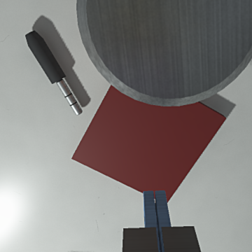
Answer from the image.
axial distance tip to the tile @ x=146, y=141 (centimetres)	6.5
